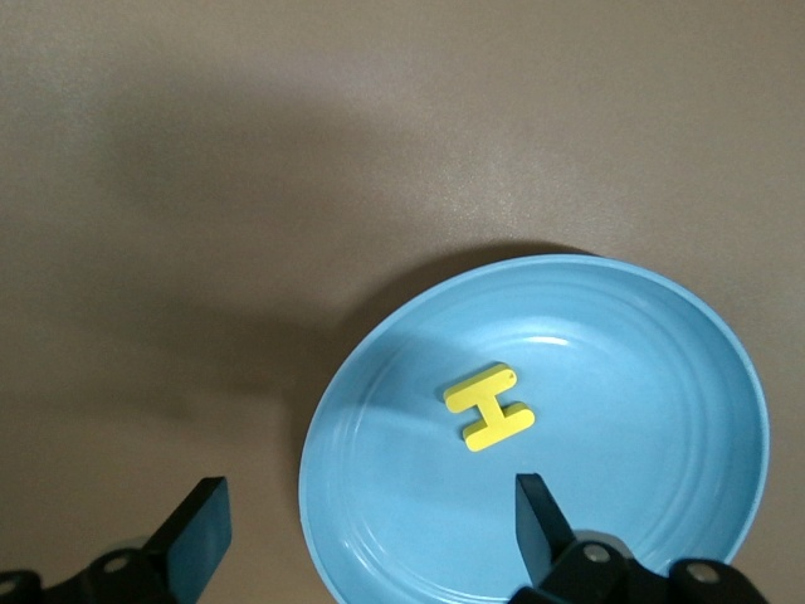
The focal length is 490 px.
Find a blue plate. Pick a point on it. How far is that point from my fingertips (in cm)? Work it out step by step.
Where the fingertips would meet: at (373, 481), depth ≈ 16.4 cm
Blue plate: at (647, 443), depth ≈ 22.1 cm
Forward = object depth − fingertip depth = 22.1 − 16.4 = 5.7 cm
Right of the fingertips ≈ 12.1 cm
Down from the fingertips ≈ 0.4 cm
Total distance = √(forward² + right² + down²) = √(5.7² + 12.1² + 0.4²) = 13.4 cm
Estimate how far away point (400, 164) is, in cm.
18.8
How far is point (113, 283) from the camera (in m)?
0.190
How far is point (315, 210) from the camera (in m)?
0.189
